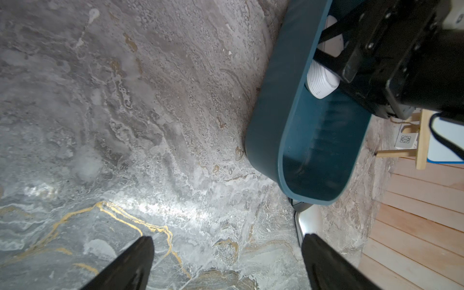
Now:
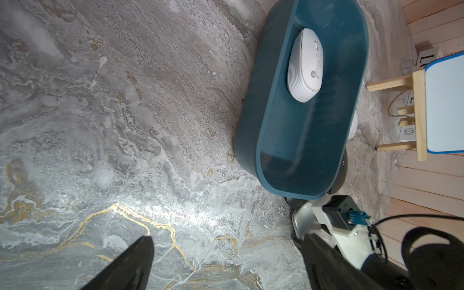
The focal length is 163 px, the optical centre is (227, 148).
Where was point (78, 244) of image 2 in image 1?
[50, 251]
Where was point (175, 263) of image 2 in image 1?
[170, 271]
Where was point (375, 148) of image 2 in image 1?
[374, 154]
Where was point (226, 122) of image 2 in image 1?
[238, 112]
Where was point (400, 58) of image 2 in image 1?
hidden
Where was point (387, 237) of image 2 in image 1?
[375, 241]
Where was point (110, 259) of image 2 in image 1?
[92, 267]
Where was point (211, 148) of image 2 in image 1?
[219, 141]
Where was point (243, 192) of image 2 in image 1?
[249, 193]
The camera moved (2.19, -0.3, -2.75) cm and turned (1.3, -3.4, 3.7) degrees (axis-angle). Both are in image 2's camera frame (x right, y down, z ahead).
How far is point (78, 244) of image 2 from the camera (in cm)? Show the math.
In image 1: (50, 251)
Lens distortion: small, but non-square pixels can throw off triangulation
Depth by eye ≈ 15.1 cm
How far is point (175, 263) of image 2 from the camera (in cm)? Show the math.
In image 1: (170, 271)
Lens distortion: small, but non-square pixels can throw off triangulation
Depth by eye ≈ 20.2 cm
